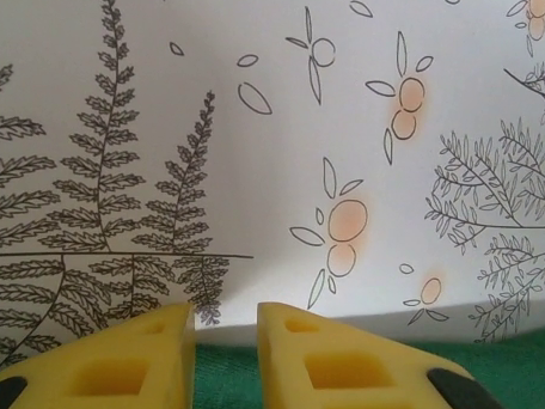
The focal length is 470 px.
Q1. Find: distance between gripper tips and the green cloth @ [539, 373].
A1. Around 0.129 m.

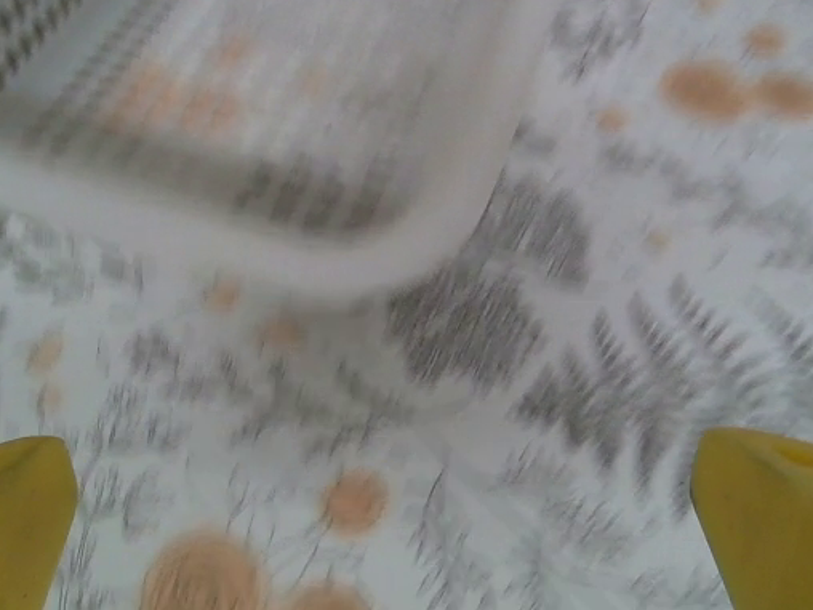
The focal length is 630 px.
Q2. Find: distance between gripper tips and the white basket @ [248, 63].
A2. Around 0.255 m.

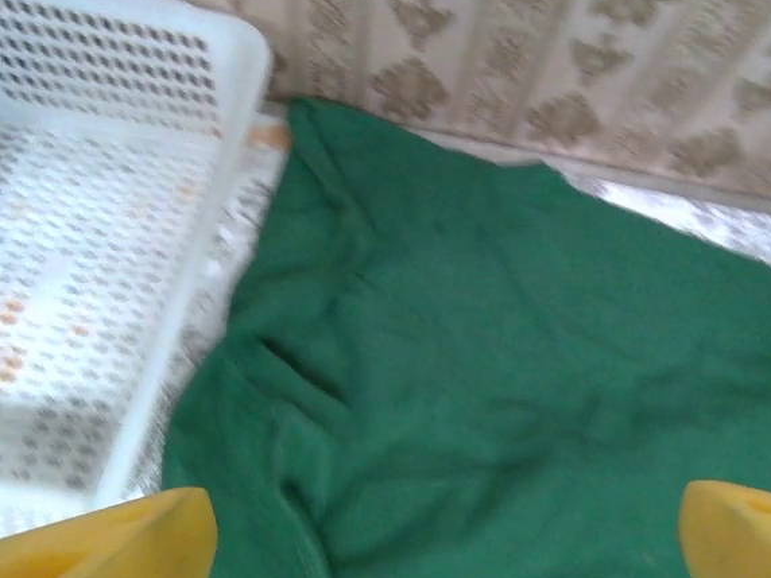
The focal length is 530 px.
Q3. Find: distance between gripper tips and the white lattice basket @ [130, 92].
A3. Around 0.439 m.

